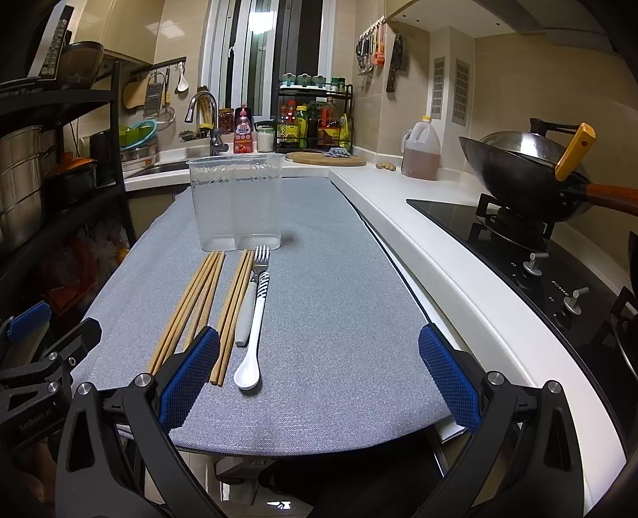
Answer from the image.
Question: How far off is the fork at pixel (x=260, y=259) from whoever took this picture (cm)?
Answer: about 37.4 cm

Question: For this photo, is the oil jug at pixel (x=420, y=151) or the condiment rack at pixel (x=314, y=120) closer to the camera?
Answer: the oil jug

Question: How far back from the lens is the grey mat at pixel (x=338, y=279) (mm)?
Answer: about 342 mm

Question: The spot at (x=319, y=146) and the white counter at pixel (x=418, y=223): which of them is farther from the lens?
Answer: the spot at (x=319, y=146)

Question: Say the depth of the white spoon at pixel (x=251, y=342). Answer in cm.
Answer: about 23.0 cm

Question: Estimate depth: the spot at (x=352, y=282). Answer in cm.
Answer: about 33.7 cm

